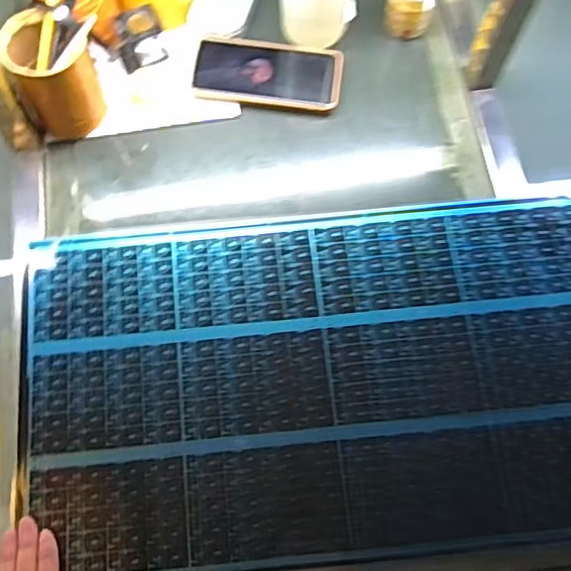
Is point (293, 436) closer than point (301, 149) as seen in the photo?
Yes

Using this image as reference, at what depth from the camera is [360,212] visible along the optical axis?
0.636 meters

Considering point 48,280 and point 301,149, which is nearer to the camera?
point 48,280

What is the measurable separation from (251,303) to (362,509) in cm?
21.9

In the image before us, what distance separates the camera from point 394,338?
584 mm

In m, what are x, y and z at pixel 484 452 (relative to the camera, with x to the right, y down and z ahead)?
(0.182, 0.153, 0.548)

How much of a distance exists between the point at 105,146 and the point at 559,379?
20.88 inches

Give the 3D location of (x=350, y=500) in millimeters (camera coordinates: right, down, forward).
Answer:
(58, 193, 530)

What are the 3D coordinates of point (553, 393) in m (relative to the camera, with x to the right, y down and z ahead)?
(0.253, 0.103, 0.568)

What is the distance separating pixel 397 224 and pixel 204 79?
0.889ft

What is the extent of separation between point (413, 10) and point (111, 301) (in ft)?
1.525

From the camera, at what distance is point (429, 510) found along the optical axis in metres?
0.532

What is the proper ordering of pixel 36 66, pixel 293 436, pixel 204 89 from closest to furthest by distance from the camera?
pixel 293 436 < pixel 36 66 < pixel 204 89

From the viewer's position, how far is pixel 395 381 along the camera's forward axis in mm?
568

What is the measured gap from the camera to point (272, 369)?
22.56 inches

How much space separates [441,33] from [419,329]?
37.3 centimetres

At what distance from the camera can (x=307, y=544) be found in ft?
1.691

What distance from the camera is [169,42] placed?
70.4 cm

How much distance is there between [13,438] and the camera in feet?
1.796

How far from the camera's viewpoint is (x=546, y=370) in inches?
22.59

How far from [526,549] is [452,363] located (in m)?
0.174

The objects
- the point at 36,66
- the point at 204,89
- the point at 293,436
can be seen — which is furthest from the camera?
the point at 204,89
